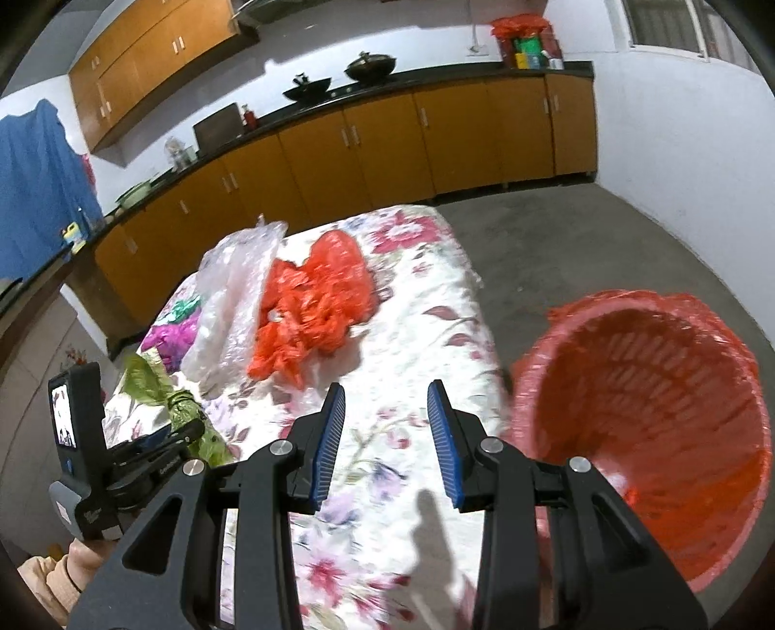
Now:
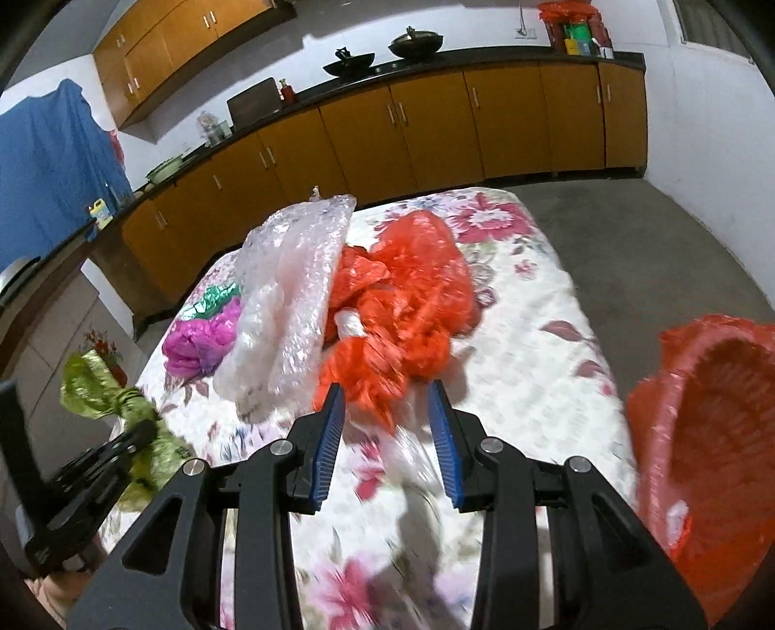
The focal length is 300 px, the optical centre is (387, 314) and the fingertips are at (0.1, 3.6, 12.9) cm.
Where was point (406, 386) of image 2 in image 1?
[305, 353]
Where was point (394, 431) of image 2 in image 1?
[302, 388]
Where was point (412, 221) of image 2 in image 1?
[325, 238]
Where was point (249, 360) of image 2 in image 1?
[206, 346]
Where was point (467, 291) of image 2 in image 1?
[363, 288]
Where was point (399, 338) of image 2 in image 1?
[303, 321]
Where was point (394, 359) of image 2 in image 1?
[294, 332]
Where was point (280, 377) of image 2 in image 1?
[226, 355]
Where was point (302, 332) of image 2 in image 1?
[242, 322]
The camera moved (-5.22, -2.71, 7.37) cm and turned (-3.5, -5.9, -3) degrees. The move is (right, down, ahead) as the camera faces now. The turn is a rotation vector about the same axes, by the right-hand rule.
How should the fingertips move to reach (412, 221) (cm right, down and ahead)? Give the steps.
Same point in image 1: (325, 238)
Lens distortion: too large to triangulate
Depth by eye ≈ 25.0 cm
Right of the camera ≈ 2.2 cm
Down from the camera ≈ -8.1 cm
From the fingertips = (right, down, depth) - fingertips = (2.2, -8.1, 25.0) - (0.1, 3.6, 12.9) = (2.1, -11.7, 12.1) cm
Between the fingers? no
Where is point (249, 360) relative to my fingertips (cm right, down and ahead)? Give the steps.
Same point in image 1: (206, 346)
Lens distortion: significant, but it mostly cancels in the depth
Without the rotation = (206, 346) rotated by (3.5, 5.9, 3) degrees = (245, 318)
Shift in y = 318 - 360 = -42 px
Pixels from centre = 318 - 314 = 4 px
Depth = (focal length · move down - pixels from centre · move ahead) / shift = (300 · (-2.71) - 4 · 7.37) / (-42) = (-813 - 29.48) / (-42) = -842.48 / (-42) = 20.1 cm
Right of the camera ≈ -10.2 cm
Down from the camera ≈ 3.4 cm
From the fingertips = (right, down, depth) - fingertips = (-10.2, 3.4, 20.1) - (0.1, 3.6, 12.9) = (-10.3, -0.2, 7.2) cm
Between the fingers? no
